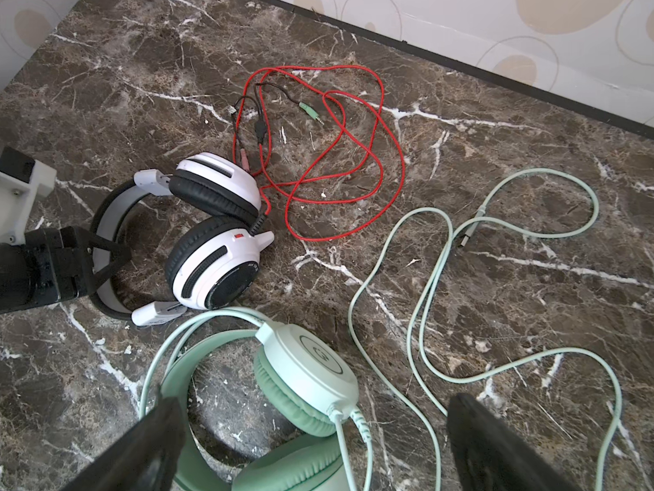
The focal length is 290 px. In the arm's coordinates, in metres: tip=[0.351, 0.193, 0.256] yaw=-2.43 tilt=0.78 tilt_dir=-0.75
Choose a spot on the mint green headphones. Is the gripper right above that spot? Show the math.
Mint green headphones: pixel (307, 381)
Spot straight below the gripper: (334, 366)
Offset right in the image ≈ -0.021 m
Offset up in the image ≈ -0.008 m
Image right, in the arm's axes = (cos(yaw), sin(yaw)) = (cos(-2.43), sin(-2.43)) = (-0.757, -0.653)
Image up, in the arm's axes = (-sin(yaw), cos(yaw)) = (0.653, -0.757)
Move = offset right × image right + offset up × image up = -0.021 × (-0.757, -0.653) + (-0.008) × (0.653, -0.757) = (0.011, 0.020) m
Target = tip + move = (0.351, 0.193) + (0.011, 0.020) = (0.362, 0.213) m
Length of the move = √(0.011² + 0.020²) = 0.023 m
Lined up (within 0.02 m)? 0.023 ≥ 0.02, so no
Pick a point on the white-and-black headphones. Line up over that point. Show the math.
White-and-black headphones: pixel (211, 265)
Spot straight below the gripper: (334, 366)
Offset right in the image ≈ -0.112 m
Offset up in the image ≈ 0.085 m
Image right, in the arm's axes = (cos(yaw), sin(yaw)) = (cos(-2.43), sin(-2.43)) = (-0.757, -0.653)
Image up, in the arm's axes = (-sin(yaw), cos(yaw)) = (0.653, -0.757)
Move = offset right × image right + offset up × image up = -0.112 × (-0.757, -0.653) + 0.085 × (0.653, -0.757) = (0.140, 0.009) m
Target = tip + move = (0.351, 0.193) + (0.140, 0.009) = (0.491, 0.202) m
Length of the move = √(0.140² + 0.009²) = 0.140 m
Lined up already (within 0.02 m)? 0.140 ≥ 0.02, so no
